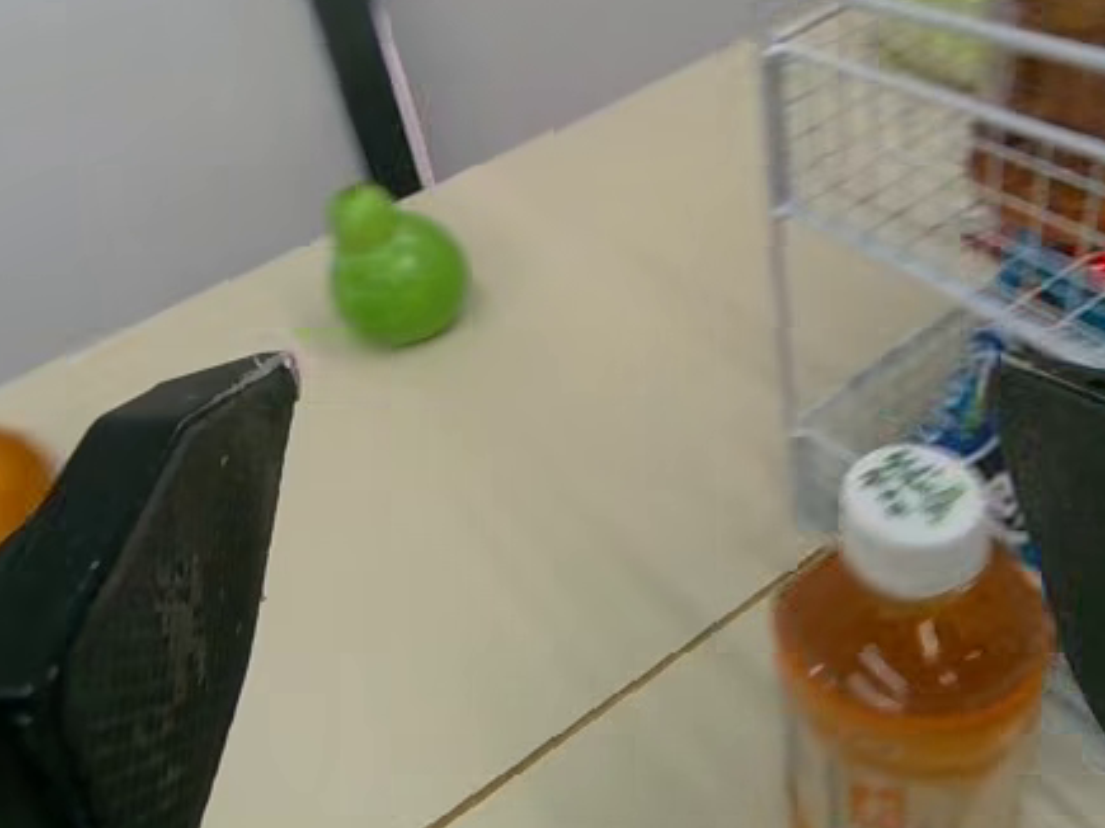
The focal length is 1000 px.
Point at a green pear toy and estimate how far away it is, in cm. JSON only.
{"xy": [397, 280], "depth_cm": 50.6}
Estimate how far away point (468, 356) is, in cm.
51.8
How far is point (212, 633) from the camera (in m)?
0.08
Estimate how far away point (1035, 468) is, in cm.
9.4
